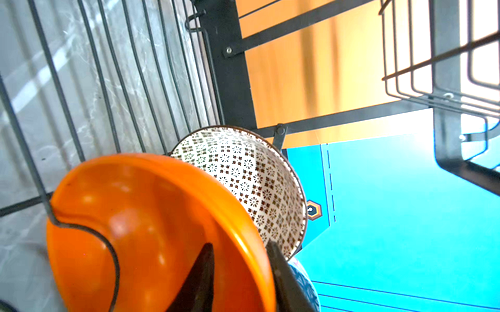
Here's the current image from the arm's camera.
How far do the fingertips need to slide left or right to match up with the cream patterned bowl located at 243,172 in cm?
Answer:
0.2cm to the right.
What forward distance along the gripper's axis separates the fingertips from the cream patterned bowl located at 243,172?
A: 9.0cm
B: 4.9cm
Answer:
A
